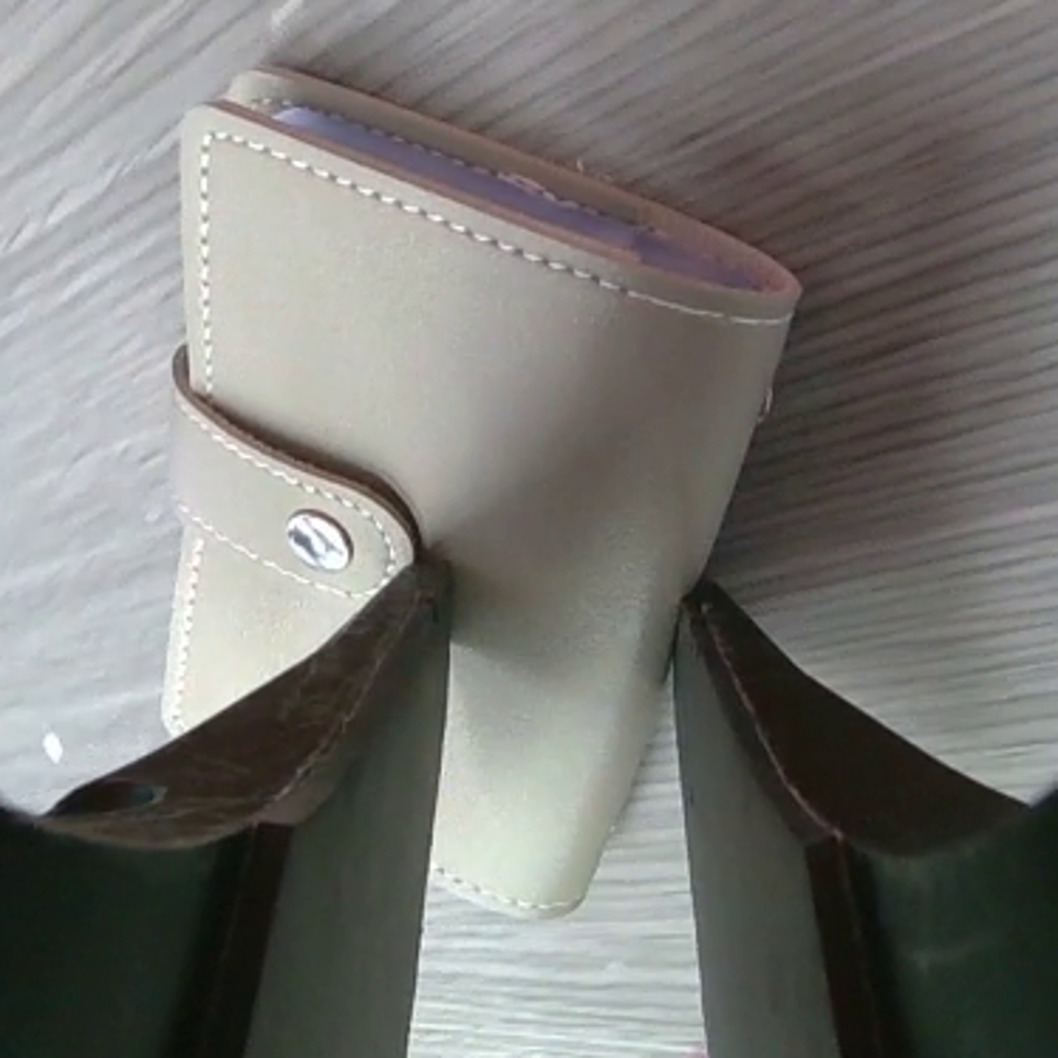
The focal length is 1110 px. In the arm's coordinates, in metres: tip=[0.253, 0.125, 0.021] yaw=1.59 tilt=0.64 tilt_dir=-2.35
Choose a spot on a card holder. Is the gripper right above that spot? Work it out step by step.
Card holder: at (473, 357)
Where the gripper would land: (560, 604)
Gap right in the picture ≈ -0.007 m
Gap up in the picture ≈ 0.036 m
Picture right, in the arm's axes = (cos(yaw), sin(yaw)) = (cos(1.59), sin(1.59)) = (-0.019, 1.000)
Picture up, in the arm's axes = (-sin(yaw), cos(yaw)) = (-1.000, -0.019)
Move = gap right * picture right + gap up * picture up = -0.007 * (-0.019, 1.000) + 0.036 * (-1.000, -0.019) = (-0.036, -0.008) m
New position = tip + move = (0.253, 0.125) + (-0.036, -0.008) = (0.217, 0.117) m
Length of the move = sqrt((-0.036)^2 + (-0.008)^2) = 0.037 m
Lined up (within 0.02 m)? 0.037 >= 0.02, so no
